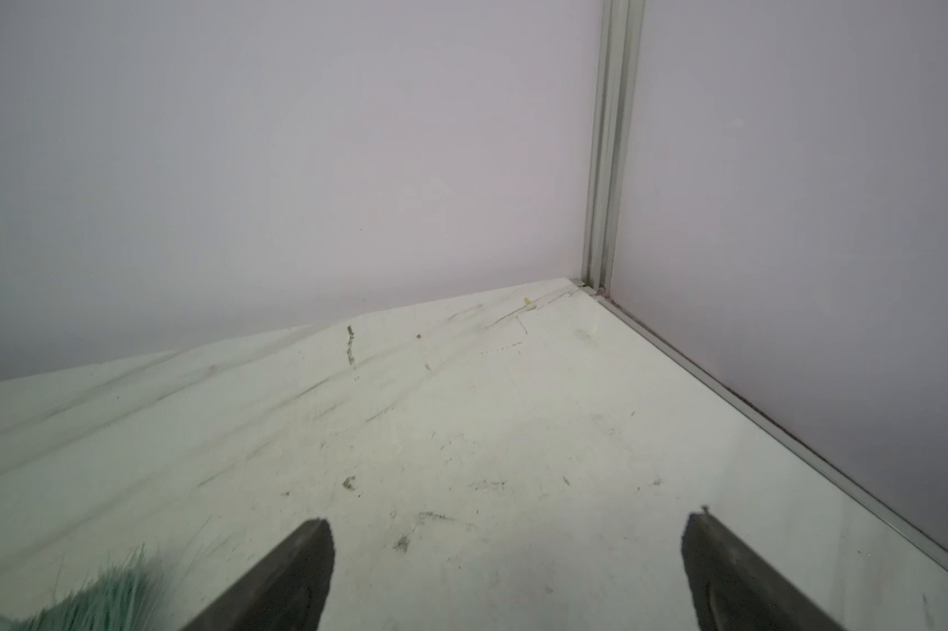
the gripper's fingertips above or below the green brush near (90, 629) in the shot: above
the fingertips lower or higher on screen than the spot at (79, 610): higher
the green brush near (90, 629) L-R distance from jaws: left by 7.2 in
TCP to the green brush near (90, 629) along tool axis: 1.2 in
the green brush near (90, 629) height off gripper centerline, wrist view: down by 4.0 in
